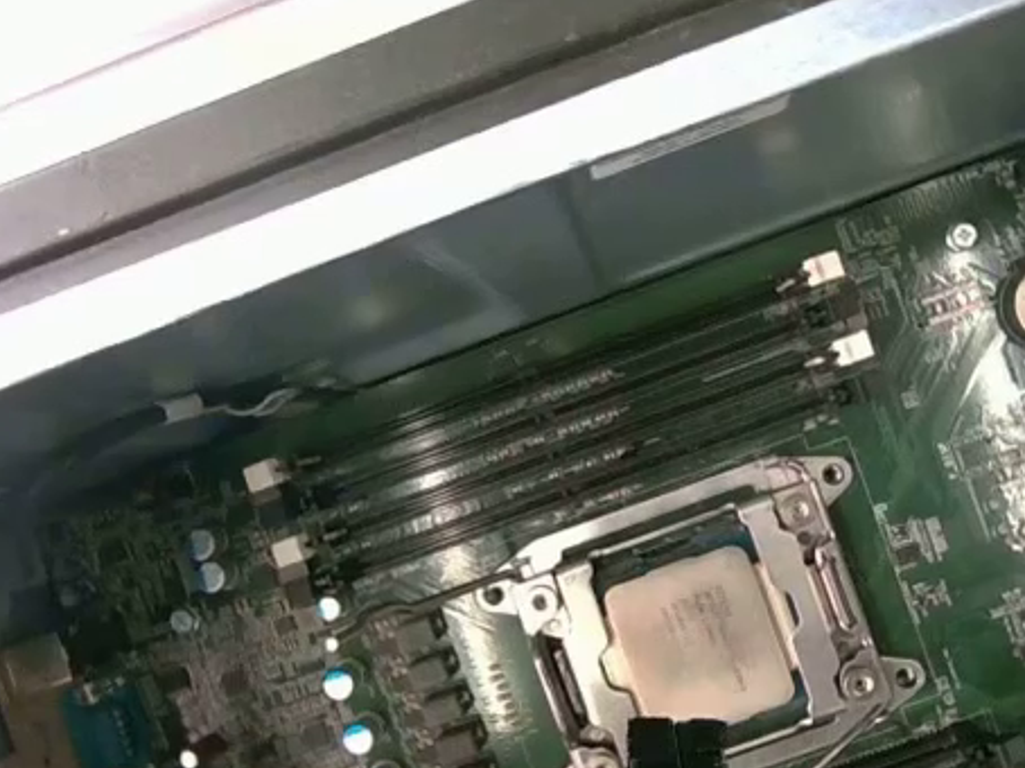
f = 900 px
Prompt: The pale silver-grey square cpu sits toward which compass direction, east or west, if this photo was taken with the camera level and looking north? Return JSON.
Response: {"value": "east"}

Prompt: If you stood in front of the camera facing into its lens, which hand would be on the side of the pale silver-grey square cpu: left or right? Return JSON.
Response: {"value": "left"}

